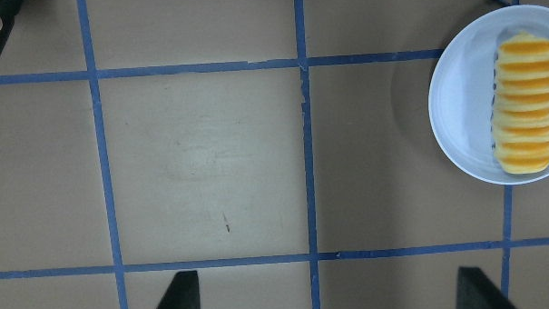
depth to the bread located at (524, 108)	17.6 in
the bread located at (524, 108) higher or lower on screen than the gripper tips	higher
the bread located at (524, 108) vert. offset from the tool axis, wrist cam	up by 1.7 in
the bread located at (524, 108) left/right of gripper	right
